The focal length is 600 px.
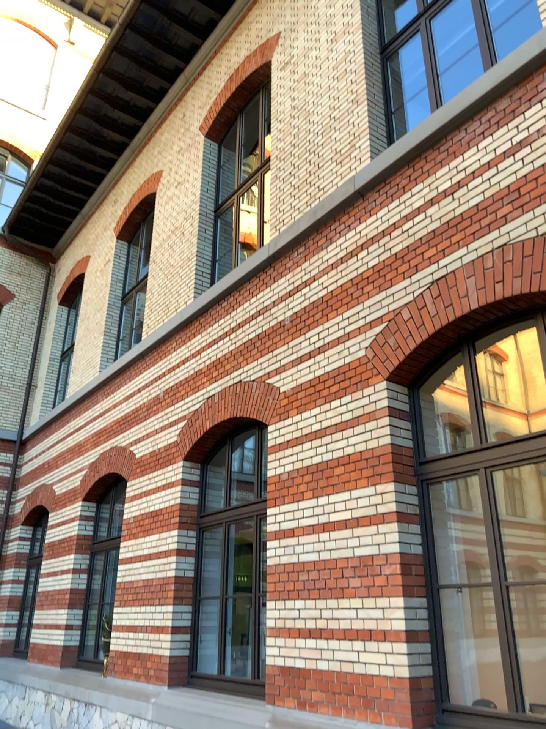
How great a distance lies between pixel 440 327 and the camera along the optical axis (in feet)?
14.4

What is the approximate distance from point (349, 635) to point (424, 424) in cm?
162

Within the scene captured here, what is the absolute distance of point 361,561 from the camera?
4.42 meters

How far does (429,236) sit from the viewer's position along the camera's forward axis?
4695 millimetres

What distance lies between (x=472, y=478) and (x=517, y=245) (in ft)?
5.29

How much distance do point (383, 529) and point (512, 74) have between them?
3.41 m

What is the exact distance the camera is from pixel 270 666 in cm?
489

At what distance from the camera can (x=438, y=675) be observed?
13.0 ft

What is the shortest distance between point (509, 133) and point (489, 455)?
2274mm

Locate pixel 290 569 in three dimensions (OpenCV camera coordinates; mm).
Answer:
(151, 1755, 4984)

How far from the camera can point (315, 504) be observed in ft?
16.0

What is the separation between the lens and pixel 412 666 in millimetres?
3980

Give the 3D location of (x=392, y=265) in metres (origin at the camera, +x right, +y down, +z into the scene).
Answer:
(0.98, -0.75, 4.90)

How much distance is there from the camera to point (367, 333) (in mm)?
4938

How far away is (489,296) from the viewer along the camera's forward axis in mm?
4141

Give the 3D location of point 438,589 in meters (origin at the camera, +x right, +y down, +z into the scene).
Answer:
(1.13, 1.59, 4.12)
